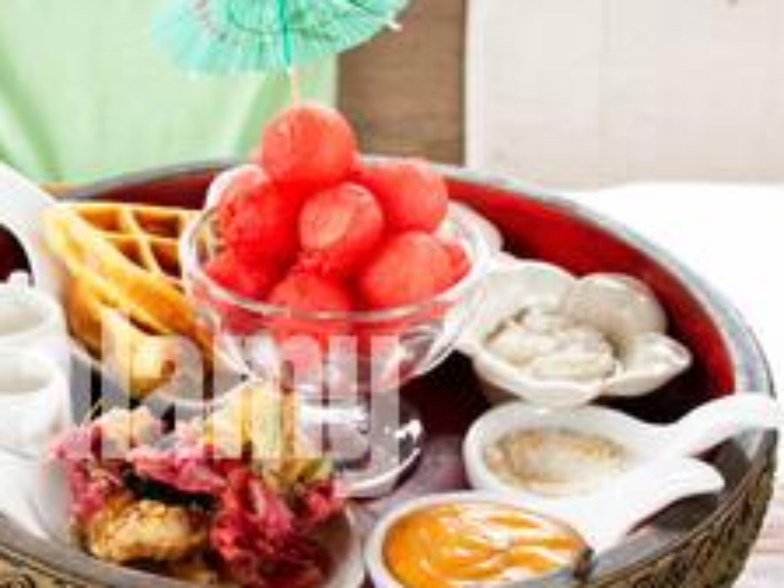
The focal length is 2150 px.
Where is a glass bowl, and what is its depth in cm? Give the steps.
Pixel: (341, 355)
Endpoints: (194, 306), (432, 369)
Span in the image = sqrt((432 - 194)^2 + (369 - 306)^2) = 246 px
True span: about 9.9 cm
Distance from the camera = focal length * true span / span in the image = 2150 * 9.9 / 246 = 86.5 cm
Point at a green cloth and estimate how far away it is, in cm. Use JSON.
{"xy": [82, 68], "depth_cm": 189.1}
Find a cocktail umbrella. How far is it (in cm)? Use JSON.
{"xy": [281, 5], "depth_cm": 82.4}
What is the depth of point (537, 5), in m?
1.746
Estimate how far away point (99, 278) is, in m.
0.900
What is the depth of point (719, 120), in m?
1.769
